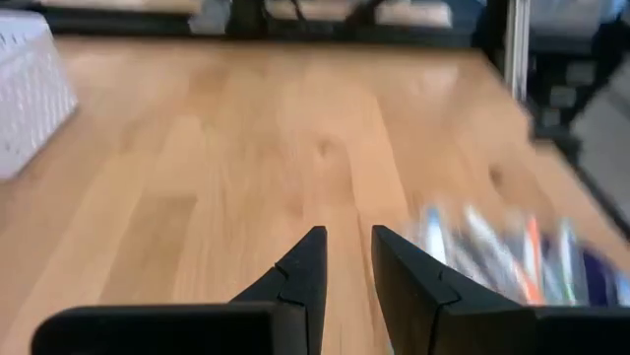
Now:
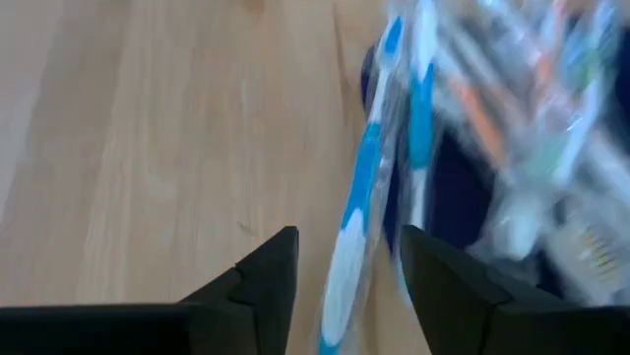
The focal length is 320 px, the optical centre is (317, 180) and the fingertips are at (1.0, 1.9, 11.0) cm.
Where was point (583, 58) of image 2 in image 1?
[563, 291]
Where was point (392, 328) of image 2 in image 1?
out of view
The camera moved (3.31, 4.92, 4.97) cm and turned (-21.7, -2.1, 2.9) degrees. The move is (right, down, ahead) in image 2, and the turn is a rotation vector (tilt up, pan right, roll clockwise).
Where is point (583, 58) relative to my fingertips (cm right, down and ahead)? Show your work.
In image 1: (563, 291)
Lens distortion: small
Without the rotation = (563, 291) rotated by (21.7, 2.1, -2.9) degrees = (572, 155)
Shift in y = 155 - 58 = 97 px
Pixels from centre = 155 - 180 = -25 px
Depth = (focal length * move down - pixels from centre * move ahead) / shift = (320 * 4.92 - (-25) * 4.97) / 97 = (1574.4 - (-124.25)) / 97 = 1698.65 / 97 = 17.5 cm
Right of the camera ~ 14.8 cm
Down from the camera ~ -6.7 cm
Offset = (right, down, depth) - fingertips = (14.8, -6.7, 17.5) - (1.0, 1.9, 11.0) = (13.8, -8.6, 6.5) cm
Between the fingers? no
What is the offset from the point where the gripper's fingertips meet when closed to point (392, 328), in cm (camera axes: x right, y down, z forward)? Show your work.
In image 1: out of view, so can't triangulate
Depth by eye ~ 14.8 cm
Right of the camera = (x - centre x) * depth / focal length = (392 - 317) * 14.8 / 320 = 3.5 cm
Down from the camera = (y - centre y) * depth / focal length = (328 - 180) * 14.8 / 320 = 6.8 cm
Offset = (right, down, depth) - fingertips = (3.5, 6.8, 14.8) - (1.0, 1.9, 11.0) = (2.5, 4.9, 3.8) cm
Between the fingers? no
